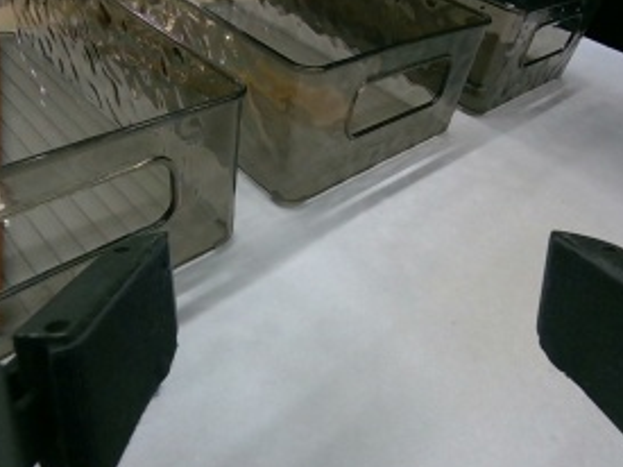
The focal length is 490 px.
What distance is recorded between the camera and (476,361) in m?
0.201

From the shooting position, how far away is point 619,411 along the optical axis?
0.251 ft

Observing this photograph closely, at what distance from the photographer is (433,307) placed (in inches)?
8.62

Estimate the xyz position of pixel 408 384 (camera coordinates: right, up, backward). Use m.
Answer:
(0.037, -0.058, -0.189)

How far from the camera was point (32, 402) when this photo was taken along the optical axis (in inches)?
2.50

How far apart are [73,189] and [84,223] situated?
0.073 metres

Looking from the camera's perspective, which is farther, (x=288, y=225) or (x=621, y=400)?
(x=288, y=225)

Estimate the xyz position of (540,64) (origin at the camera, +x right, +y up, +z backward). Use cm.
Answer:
(17.9, 13.2, -37.7)

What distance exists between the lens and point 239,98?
0.178 meters

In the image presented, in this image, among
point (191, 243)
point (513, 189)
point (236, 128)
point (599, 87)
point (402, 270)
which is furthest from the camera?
point (599, 87)

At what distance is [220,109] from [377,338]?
0.109 metres

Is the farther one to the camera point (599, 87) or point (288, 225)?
point (599, 87)

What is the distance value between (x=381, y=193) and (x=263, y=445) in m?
0.154

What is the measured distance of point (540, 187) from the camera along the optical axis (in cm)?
30.2

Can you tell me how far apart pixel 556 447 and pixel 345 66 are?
0.170 meters

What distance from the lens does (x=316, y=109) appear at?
21.7 cm

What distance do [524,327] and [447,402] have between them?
5.8cm

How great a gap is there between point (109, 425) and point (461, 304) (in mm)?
179

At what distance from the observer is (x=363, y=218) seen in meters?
0.256

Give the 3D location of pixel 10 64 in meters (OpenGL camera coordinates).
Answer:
(-0.192, 0.107, -0.312)

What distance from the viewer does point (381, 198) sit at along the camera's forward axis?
10.67 inches

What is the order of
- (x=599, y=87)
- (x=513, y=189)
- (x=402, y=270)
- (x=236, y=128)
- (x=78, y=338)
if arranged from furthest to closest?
1. (x=599, y=87)
2. (x=513, y=189)
3. (x=402, y=270)
4. (x=236, y=128)
5. (x=78, y=338)

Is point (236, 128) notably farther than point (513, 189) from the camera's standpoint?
No
